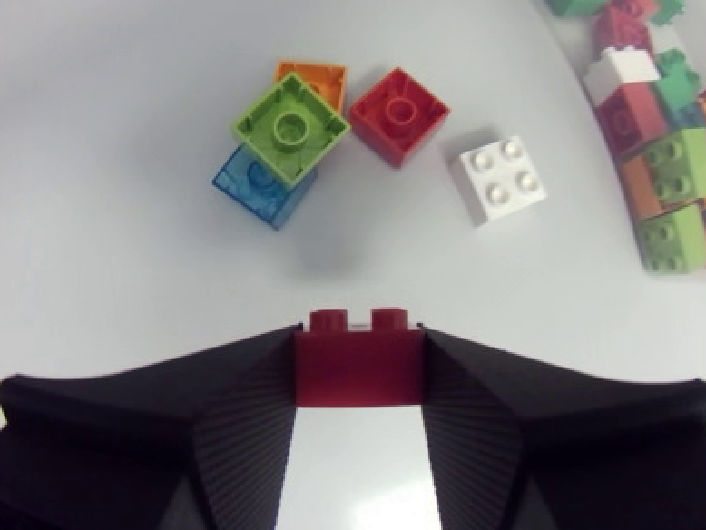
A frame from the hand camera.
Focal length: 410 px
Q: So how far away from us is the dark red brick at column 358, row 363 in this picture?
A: 9.8cm
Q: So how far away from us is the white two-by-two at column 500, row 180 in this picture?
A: 16.7cm
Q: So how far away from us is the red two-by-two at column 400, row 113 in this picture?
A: 17.5cm
